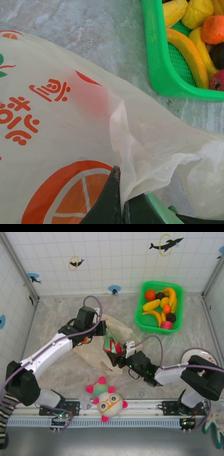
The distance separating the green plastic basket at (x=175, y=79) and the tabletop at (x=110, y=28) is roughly 0.191 m.
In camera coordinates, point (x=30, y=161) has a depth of 0.245 m.
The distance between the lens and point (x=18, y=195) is 0.230 m.
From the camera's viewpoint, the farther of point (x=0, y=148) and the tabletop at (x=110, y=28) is the tabletop at (x=110, y=28).
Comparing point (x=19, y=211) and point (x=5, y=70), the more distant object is point (x=5, y=70).
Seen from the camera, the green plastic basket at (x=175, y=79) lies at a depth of 0.275 m.
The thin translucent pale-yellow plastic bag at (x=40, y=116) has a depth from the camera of 0.270 m.
